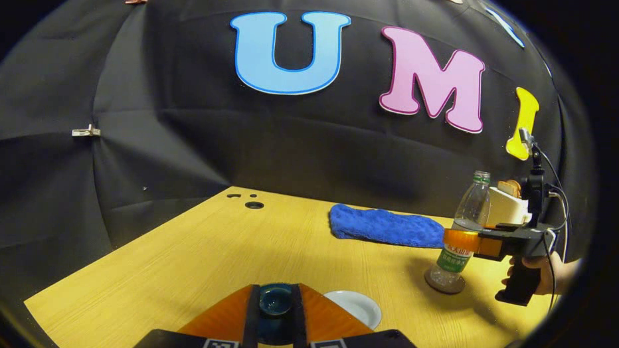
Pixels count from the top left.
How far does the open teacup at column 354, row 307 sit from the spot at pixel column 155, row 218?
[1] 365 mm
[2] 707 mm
[2] 707 mm
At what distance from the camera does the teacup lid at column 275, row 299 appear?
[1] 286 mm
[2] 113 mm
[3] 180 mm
[2] 113 mm
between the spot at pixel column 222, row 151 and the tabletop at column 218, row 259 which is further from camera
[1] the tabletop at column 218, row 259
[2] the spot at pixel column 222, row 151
[2] the spot at pixel column 222, row 151
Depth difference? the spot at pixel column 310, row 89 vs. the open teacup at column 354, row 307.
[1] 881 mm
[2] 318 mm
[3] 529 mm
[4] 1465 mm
[2] 318 mm
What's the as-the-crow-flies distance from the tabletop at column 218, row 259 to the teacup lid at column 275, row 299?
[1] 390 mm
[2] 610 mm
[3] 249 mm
[3] 249 mm
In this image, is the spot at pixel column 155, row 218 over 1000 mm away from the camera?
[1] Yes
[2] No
[2] No
